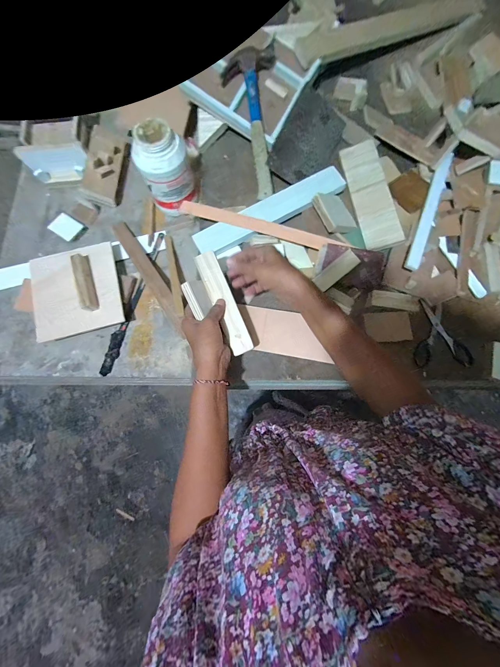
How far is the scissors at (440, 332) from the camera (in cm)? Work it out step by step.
Opposite edges: (422, 299), (422, 369)
Actual size across the view ≈ 12.2 cm
Size in pixels = 369 − 299 = 70 px
Focal length ≈ 260 px
Depth = focal length × actual size / size in pixels = 260 × 12.2 / 70 = 45.3 cm
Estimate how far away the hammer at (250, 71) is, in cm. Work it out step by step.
Opposite edges: (260, 48), (259, 200)
Actual size across the view ≈ 29.6 cm
Size in pixels = √((260 − 259)² + (200 − 48)²) = 152 px
Depth = focal length × actual size / size in pixels = 260 × 29.6 / 152 = 50.6 cm
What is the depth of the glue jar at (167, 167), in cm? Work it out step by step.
Opposite edges: (132, 129), (180, 214)
Actual size across the view ≈ 18.7 cm
Size in pixels = √((180 − 132)² + (214 − 129)²) = 98 px
Depth = focal length × actual size / size in pixels = 260 × 18.7 / 98 = 49.6 cm
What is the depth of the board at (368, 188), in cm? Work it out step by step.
Opposite edges: (355, 144), (387, 248)
Actual size across the view ≈ 21.3 cm
Size in pixels = √((387 − 355)² + (248 − 144)²) = 109 px
Depth = focal length × actual size / size in pixels = 260 × 21.3 / 109 = 50.8 cm
